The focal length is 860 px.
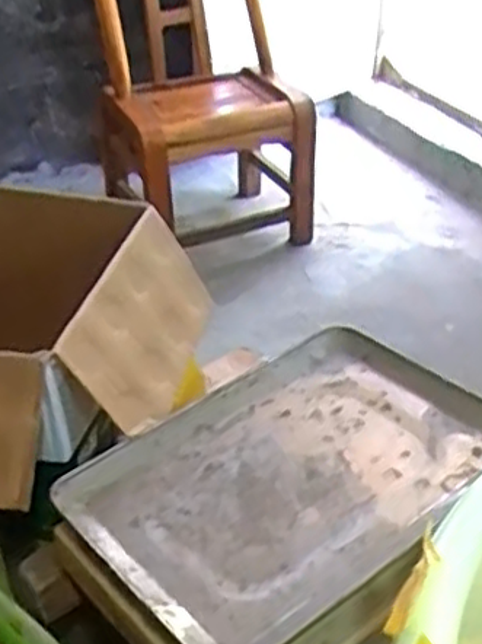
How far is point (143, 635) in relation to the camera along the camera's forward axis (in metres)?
0.60

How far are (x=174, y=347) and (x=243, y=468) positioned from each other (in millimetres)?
163

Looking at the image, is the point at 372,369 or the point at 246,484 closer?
the point at 246,484

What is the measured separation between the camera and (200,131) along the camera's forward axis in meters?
1.60

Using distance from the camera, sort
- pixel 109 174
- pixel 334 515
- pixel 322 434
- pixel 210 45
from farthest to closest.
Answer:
pixel 109 174
pixel 210 45
pixel 322 434
pixel 334 515

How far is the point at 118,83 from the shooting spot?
1572 mm

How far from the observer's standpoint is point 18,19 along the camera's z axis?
1.68 m

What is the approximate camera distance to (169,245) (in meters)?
0.84

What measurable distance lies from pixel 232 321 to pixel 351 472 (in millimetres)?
947

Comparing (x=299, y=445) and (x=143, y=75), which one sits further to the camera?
(x=143, y=75)

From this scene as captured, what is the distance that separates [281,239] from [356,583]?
4.257ft

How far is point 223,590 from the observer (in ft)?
1.93

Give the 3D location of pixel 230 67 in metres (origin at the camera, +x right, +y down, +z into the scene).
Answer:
(-0.020, -0.507, 1.758)

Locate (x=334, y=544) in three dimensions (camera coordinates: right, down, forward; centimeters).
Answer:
(6.8, 16.1, 61.1)

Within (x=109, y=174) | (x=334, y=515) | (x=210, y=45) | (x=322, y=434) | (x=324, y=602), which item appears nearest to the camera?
(x=324, y=602)

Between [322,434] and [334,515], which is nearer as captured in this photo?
[334,515]

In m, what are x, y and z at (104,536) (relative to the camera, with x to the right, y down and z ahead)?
(-0.102, 0.160, 0.631)

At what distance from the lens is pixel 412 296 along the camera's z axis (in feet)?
5.64

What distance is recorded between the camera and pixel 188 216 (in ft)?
6.30

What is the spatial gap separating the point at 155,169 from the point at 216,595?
3.584 feet

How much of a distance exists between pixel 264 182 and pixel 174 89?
33.0 centimetres

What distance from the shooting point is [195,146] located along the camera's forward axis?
1.66m

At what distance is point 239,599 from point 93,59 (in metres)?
1.78
